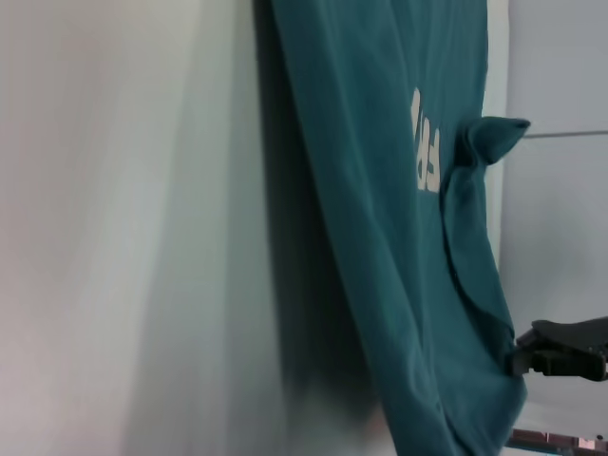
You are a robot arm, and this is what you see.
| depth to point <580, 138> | 84.5 centimetres. |
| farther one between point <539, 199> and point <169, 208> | Point <539, 199>. |
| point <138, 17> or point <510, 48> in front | Point <138, 17>. |
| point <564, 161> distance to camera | 85.1 centimetres. |
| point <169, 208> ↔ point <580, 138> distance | 83.0 centimetres. |
